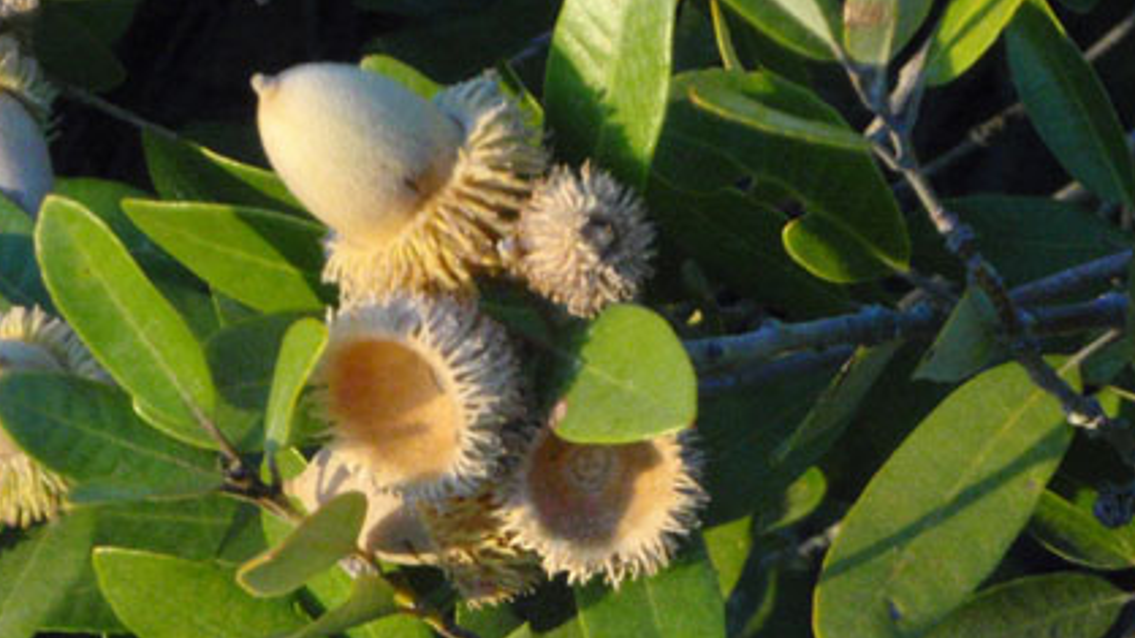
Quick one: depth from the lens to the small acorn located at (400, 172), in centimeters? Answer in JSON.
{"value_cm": 33.0}
